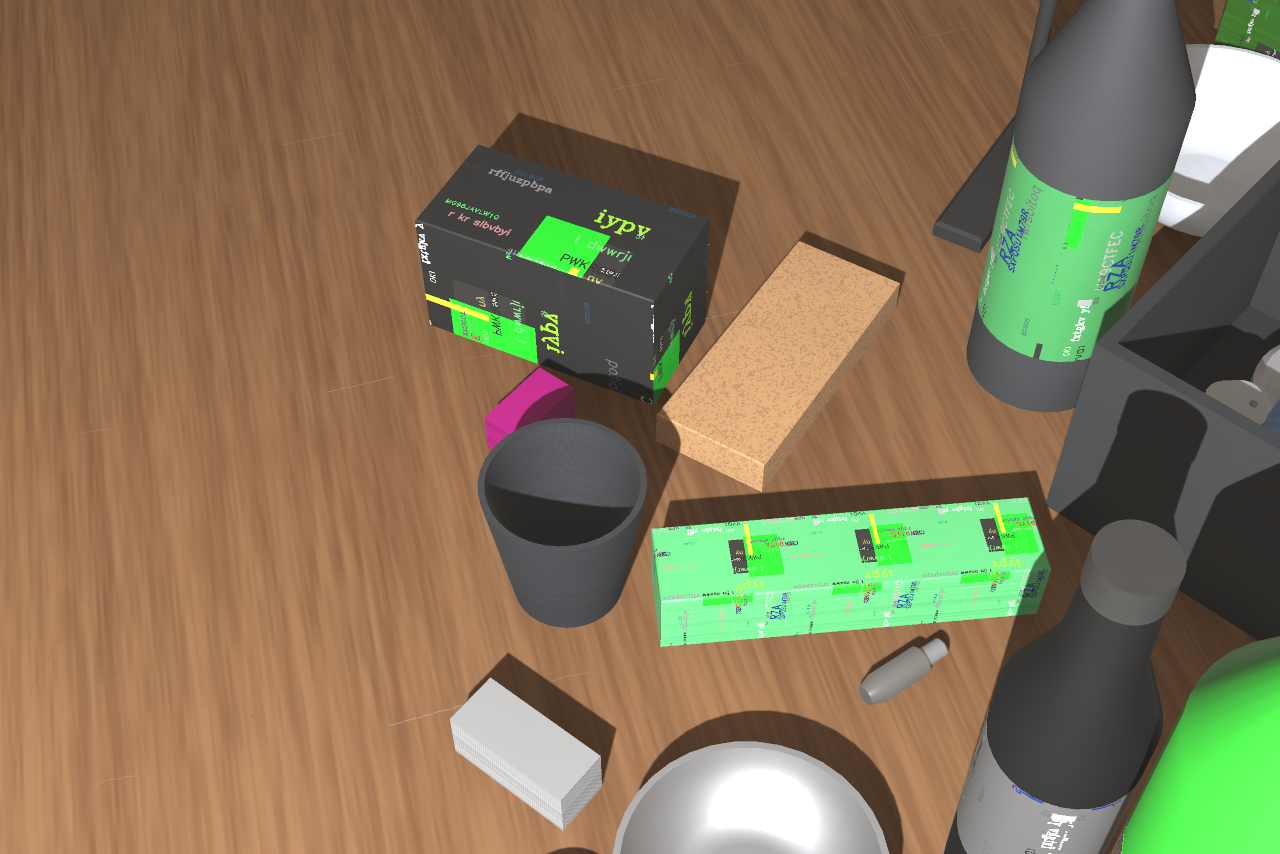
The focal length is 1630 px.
the cup at <564, 507> z distance from camera: 79.5 cm
farther one between pixel <1031, 703> and the box at <564, 272>: the box at <564, 272>
pixel <1137, 770>-to-pixel <776, 11> depth gap: 51.0 cm
depth at pixel <1271, 43>: 97.7 cm
pixel <1093, 492> depth value: 79.4 cm
the box at <564, 272> / pixel <1271, 43> distance: 47.0 cm
spatial distance pixel <1093, 492> to the cup at <564, 507>: 25.8 cm
camera range to pixel <626, 329>: 83.2 cm
